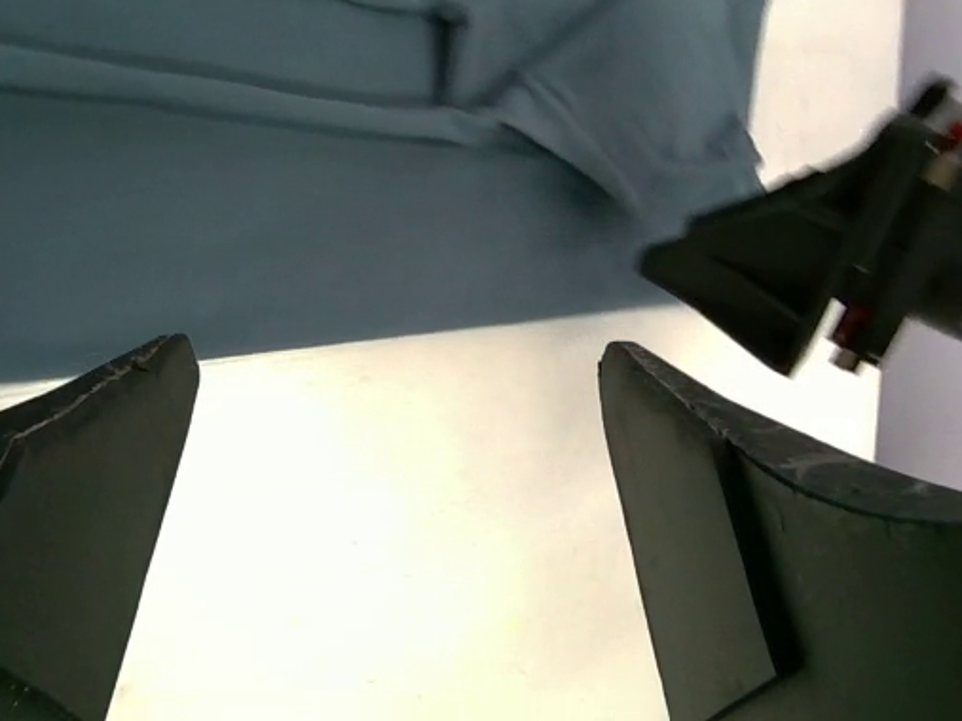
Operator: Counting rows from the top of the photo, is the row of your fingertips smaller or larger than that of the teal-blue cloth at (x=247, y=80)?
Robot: The row number is larger for the fingertips.
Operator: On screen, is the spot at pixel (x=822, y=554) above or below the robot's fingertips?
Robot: In the photo, the spot at pixel (x=822, y=554) is below the robot's fingertips.
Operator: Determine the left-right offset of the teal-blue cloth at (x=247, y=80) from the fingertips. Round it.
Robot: 6 cm left or so.
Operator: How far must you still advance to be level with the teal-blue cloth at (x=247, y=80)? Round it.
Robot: 13 cm or so.
